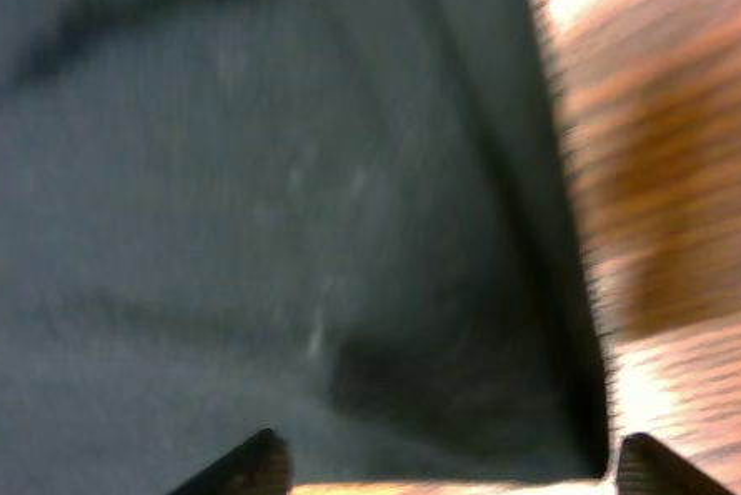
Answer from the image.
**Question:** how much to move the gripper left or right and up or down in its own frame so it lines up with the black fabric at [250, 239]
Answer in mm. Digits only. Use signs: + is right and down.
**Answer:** -48, -23

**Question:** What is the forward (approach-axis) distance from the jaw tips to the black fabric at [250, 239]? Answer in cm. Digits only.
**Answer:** 5

